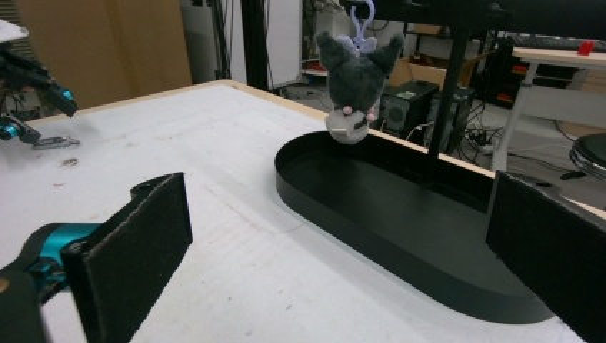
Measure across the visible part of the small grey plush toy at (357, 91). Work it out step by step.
Real span ≈ 10.2 cm
Endpoints: (356, 142), (359, 49)
Apparent span = √((359 - 356)² + (142 - 49)²) = 93 px
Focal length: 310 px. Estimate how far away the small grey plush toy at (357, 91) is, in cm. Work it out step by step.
Depth = focal length × real span / apparent span = 310 × 10.2 / 93 = 34.0 cm
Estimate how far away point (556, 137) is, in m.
1.993
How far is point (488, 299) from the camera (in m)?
0.205
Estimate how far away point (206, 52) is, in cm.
223.2
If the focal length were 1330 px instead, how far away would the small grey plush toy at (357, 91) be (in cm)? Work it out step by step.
Depth = focal length × real span / apparent span = 1330 × 10.2 / 93 = 145.9 cm
